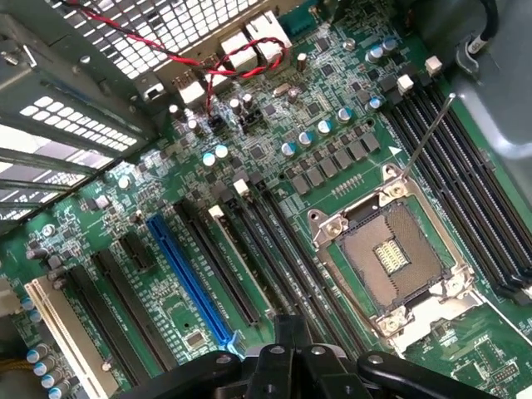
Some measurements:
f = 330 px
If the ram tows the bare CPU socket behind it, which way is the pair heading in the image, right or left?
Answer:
Left.
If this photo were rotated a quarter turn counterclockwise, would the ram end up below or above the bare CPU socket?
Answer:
Below.
